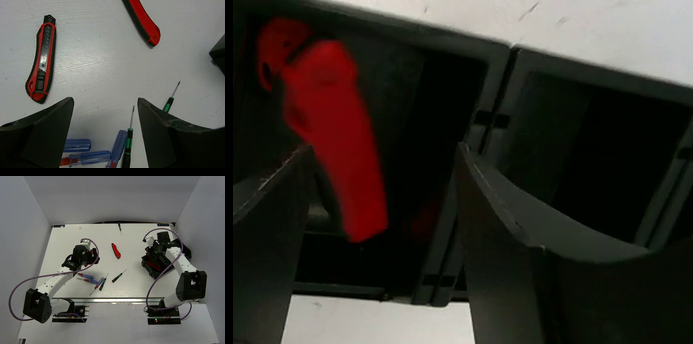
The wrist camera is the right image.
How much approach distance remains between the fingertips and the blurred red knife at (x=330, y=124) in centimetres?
3.8 centimeters
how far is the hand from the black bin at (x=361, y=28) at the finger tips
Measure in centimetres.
5.7 centimeters
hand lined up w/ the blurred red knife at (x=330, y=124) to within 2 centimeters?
no
